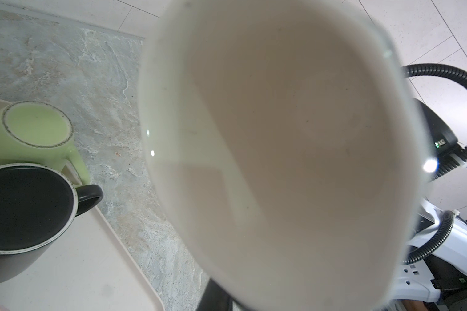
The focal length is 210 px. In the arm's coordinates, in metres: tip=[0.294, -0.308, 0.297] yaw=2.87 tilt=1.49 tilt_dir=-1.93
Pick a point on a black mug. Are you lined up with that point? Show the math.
Black mug: pixel (21, 202)
Going straight down, the gripper lands: below the image
Offset right in the image ≈ -0.099 m
Offset up in the image ≈ 0.078 m
Image right, in the arm's axes = (cos(yaw), sin(yaw)) = (cos(2.87), sin(2.87)) = (-0.963, 0.268)
Image up, in the arm's axes = (-sin(yaw), cos(yaw)) = (-0.268, -0.963)
Move = offset right * image right + offset up * image up = -0.099 * (-0.963, 0.268) + 0.078 * (-0.268, -0.963) = (0.074, -0.102) m
Goal = tip + move = (0.294, -0.308) + (0.074, -0.102) = (0.368, -0.410) m
Distance to move = sqrt(0.074^2 + (-0.102)^2) = 0.126 m
Lined up (within 0.02 m)? 0.126 >= 0.02, so no
